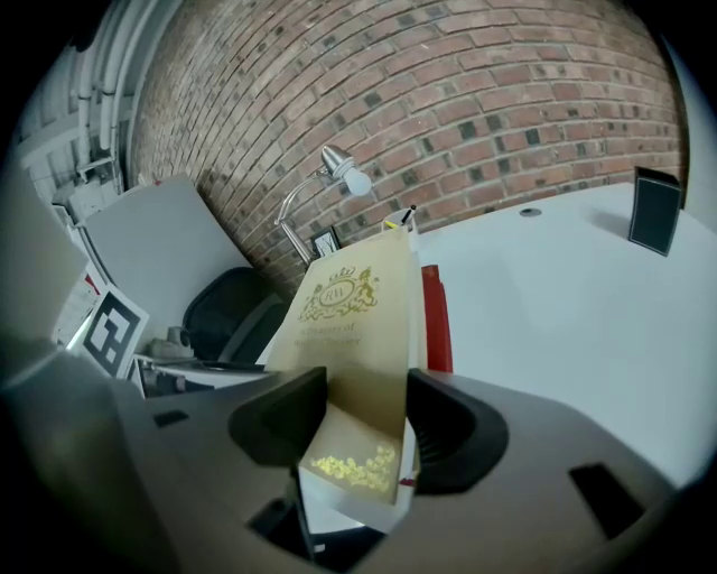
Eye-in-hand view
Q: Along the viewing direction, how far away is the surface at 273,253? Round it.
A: about 71 centimetres
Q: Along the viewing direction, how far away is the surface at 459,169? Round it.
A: about 36 centimetres
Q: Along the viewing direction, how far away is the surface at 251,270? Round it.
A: about 64 centimetres
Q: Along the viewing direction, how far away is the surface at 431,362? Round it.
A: about 14 centimetres
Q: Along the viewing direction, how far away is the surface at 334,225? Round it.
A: about 56 centimetres
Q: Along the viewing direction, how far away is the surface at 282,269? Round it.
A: about 77 centimetres
